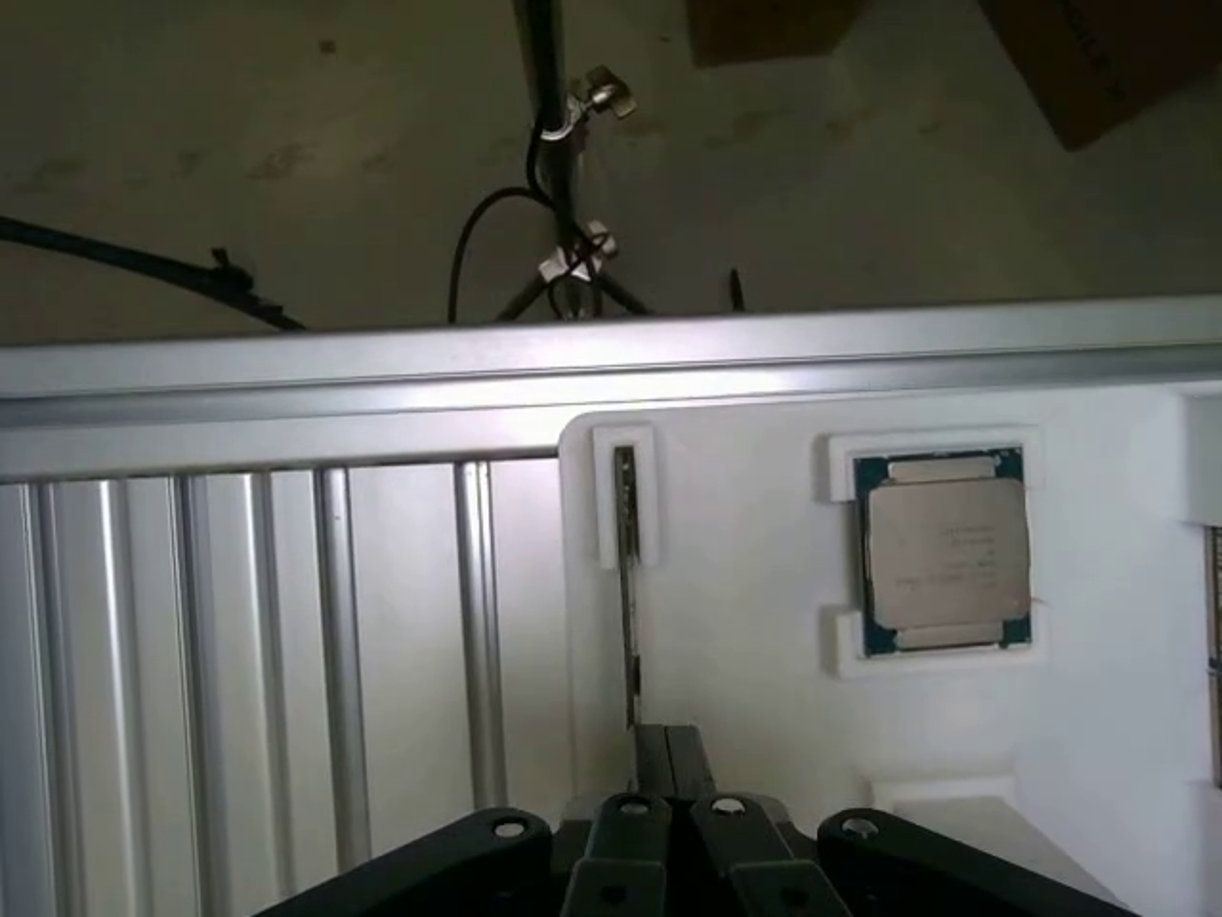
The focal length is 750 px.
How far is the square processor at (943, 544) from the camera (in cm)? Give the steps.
Real size ≈ 5.1 cm
Edge pixels: (938, 455), (950, 645)
Apparent size = √((950 − 938)² + (645 − 455)²) = 190 px
Depth = focal length × real size ÷ apparent size = 750 × 5.1 ÷ 190 = 20.1 cm
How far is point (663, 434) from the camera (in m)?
0.207
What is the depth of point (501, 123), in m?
1.051
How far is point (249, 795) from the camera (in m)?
0.210
